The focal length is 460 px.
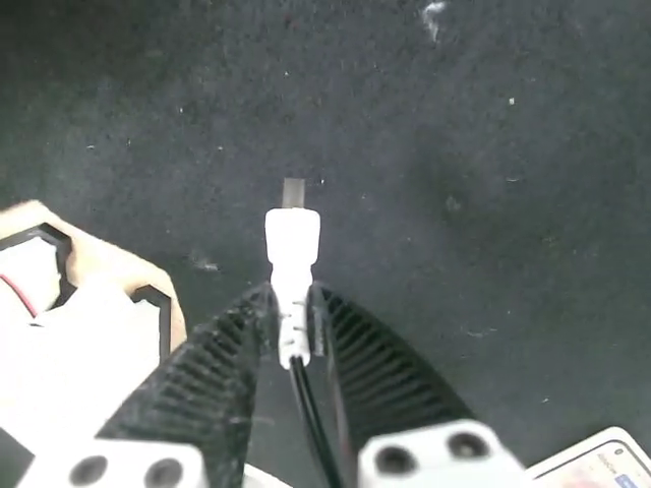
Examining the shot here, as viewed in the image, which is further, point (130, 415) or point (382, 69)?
point (382, 69)

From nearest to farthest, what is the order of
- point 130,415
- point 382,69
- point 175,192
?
point 130,415 < point 382,69 < point 175,192

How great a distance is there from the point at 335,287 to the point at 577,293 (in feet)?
0.389

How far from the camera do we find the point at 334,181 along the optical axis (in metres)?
0.200

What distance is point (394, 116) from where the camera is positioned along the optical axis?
189 mm

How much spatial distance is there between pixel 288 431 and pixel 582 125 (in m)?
0.213

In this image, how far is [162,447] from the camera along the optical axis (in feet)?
0.252

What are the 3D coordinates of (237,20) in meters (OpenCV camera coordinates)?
(-0.031, -0.081, 0.173)

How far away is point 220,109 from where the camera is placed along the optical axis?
0.611 feet

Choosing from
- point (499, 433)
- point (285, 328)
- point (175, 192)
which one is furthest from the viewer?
point (499, 433)

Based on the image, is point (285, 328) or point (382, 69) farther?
point (382, 69)

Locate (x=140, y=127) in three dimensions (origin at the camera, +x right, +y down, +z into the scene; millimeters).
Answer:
(-73, -45, 189)

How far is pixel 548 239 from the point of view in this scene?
21.4 cm

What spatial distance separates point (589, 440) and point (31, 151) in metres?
0.327

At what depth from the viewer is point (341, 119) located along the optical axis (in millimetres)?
189

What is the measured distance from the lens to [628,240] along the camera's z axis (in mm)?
215

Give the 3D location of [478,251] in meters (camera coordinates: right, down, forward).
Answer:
(0.074, 0.007, 0.217)

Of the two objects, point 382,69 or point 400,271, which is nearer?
point 382,69

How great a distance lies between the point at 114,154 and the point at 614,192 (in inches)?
8.53

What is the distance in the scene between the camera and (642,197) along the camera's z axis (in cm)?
20.5

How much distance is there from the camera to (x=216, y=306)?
0.226m

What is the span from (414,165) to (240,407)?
0.444 ft

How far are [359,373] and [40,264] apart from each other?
178 mm
